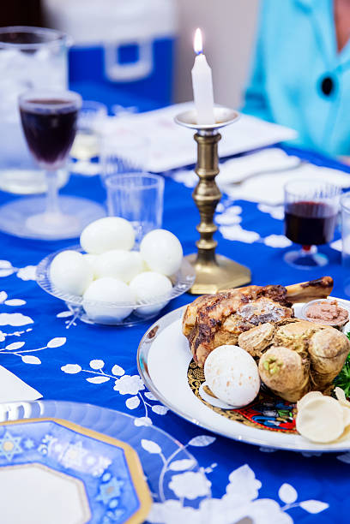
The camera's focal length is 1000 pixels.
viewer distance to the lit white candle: 0.997 m.
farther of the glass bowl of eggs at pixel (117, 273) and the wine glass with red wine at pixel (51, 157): The wine glass with red wine.
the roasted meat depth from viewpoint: 0.896 m.
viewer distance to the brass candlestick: 1.063 m.
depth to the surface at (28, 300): 1.066 m.
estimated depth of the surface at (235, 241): 1.214 m.
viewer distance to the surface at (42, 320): 1.024 m.
